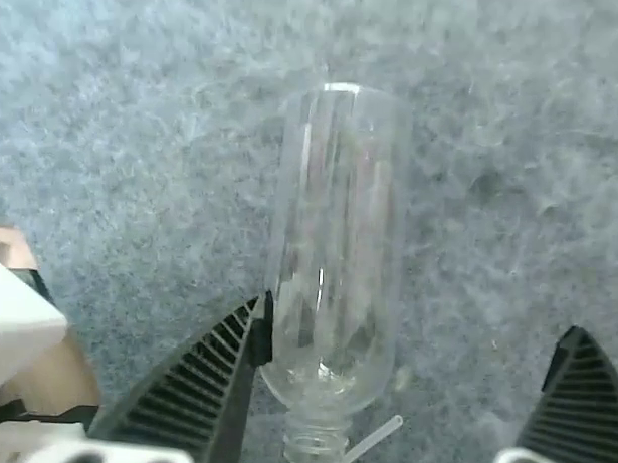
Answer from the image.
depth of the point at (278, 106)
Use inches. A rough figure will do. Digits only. 7
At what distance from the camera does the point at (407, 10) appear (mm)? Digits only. 188
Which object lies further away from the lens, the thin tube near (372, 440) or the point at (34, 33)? point at (34, 33)
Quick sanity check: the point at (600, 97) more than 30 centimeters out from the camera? No.
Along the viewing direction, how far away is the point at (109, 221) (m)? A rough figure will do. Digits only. 0.17
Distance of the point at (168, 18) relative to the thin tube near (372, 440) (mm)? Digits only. 181
